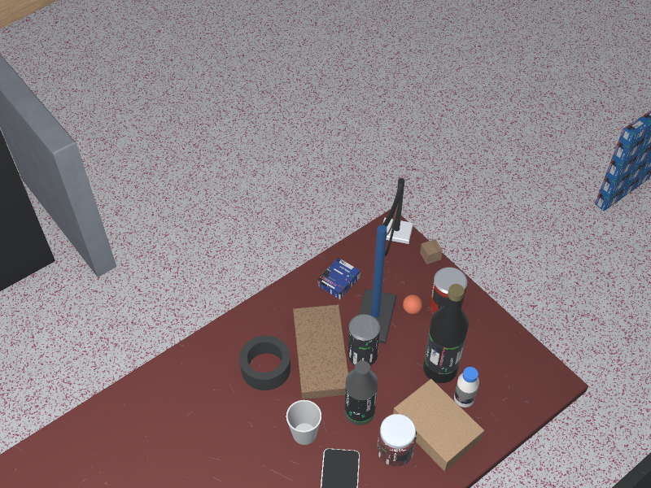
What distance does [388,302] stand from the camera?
1.989m

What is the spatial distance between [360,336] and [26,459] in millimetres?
734

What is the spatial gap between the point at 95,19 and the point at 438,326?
249.5cm

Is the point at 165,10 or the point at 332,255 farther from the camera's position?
the point at 165,10

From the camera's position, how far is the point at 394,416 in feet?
5.655

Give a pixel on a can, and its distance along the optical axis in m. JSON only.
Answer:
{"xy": [363, 339], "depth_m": 1.806}

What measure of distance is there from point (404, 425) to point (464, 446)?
0.133 meters

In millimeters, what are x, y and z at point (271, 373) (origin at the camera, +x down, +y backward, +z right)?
(277, -1838, -115)

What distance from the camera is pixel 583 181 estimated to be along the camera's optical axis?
3059 millimetres

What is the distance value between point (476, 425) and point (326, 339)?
375 mm

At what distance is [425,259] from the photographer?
2.069m

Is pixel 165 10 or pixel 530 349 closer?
pixel 530 349

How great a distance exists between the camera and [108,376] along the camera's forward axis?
8.473 feet

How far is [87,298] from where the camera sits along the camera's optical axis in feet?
9.041

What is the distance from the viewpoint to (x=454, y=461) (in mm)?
1754

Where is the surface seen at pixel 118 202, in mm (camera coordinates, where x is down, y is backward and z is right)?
(-146, -3005, -722)

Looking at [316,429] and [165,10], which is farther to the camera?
[165,10]

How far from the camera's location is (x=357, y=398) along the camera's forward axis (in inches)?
67.91
